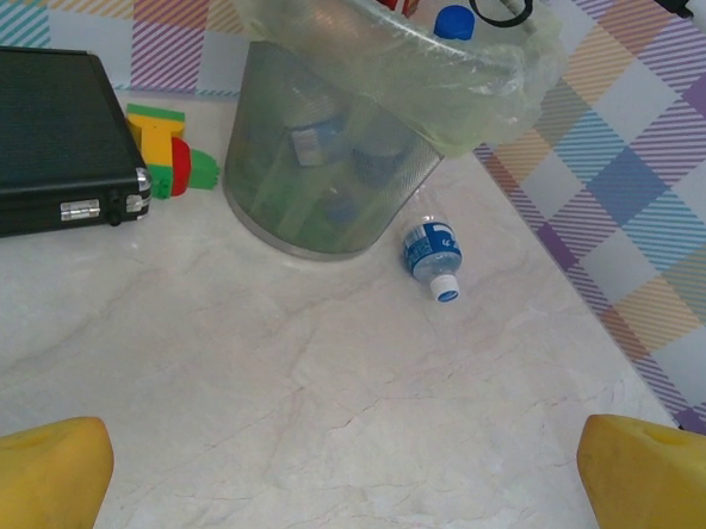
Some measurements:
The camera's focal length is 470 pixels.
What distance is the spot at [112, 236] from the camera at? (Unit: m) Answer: Estimated at 0.454 m.
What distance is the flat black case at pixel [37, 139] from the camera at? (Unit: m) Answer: Estimated at 0.407 m.
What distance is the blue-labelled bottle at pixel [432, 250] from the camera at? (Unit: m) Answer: Estimated at 0.547 m.
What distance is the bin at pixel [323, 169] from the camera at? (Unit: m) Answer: Estimated at 0.430 m.
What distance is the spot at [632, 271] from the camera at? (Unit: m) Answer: Estimated at 0.724 m.
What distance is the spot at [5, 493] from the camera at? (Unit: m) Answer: Estimated at 0.064 m.
